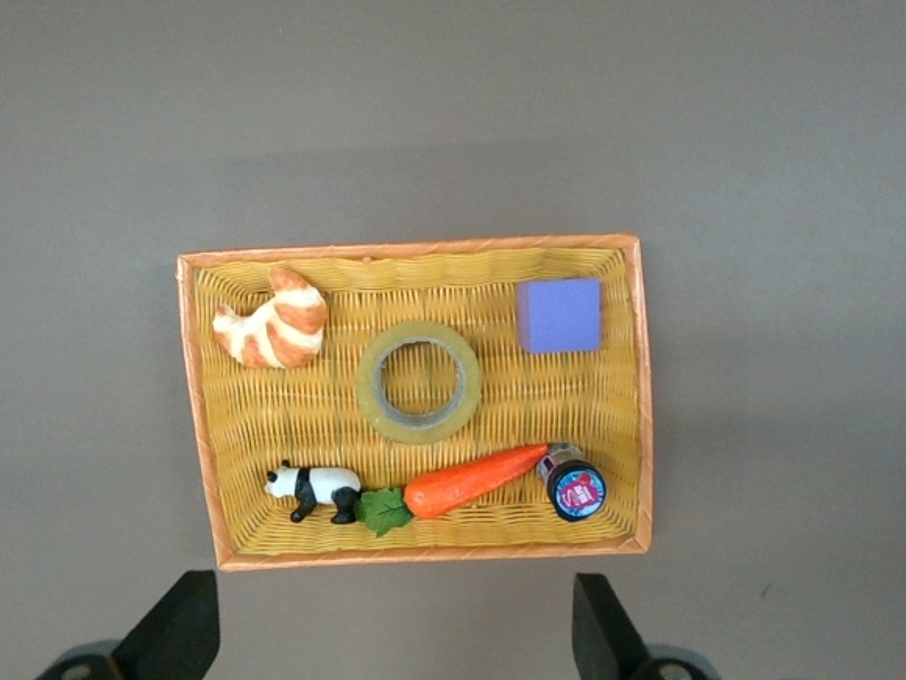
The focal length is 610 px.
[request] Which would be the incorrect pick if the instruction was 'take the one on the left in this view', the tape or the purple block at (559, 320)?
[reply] the purple block
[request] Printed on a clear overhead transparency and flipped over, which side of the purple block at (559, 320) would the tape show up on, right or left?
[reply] right
